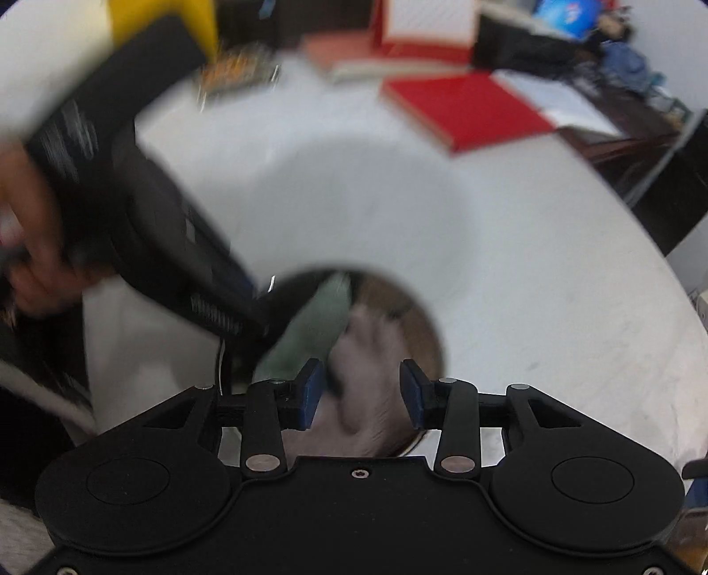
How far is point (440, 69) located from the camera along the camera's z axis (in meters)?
0.47

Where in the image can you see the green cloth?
[315,327]

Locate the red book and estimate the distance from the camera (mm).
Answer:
[465,107], 419 mm

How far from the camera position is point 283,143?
0.38 metres

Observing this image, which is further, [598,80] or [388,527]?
[598,80]

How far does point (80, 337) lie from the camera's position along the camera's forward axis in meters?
0.24

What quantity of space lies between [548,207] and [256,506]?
1.413ft

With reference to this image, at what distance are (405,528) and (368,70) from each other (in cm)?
56.1

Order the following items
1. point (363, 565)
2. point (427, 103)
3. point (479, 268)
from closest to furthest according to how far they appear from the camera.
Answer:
point (363, 565) → point (479, 268) → point (427, 103)

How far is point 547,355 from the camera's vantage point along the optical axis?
0.27 meters

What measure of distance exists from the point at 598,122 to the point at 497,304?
0.69 m

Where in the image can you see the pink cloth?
(368, 354)

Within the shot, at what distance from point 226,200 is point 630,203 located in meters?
1.85

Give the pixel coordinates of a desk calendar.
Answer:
(424, 22)

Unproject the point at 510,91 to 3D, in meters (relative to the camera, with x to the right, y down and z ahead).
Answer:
(0.274, -0.367, 0.475)

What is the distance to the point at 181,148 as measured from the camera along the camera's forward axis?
1.211 feet

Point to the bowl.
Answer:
(421, 327)

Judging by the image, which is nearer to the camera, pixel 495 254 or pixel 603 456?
pixel 603 456

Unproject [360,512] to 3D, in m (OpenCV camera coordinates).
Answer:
(0.000, 0.036, 0.046)

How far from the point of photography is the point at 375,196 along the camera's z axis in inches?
13.36

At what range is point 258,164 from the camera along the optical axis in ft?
1.17

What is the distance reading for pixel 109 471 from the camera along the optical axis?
44 mm
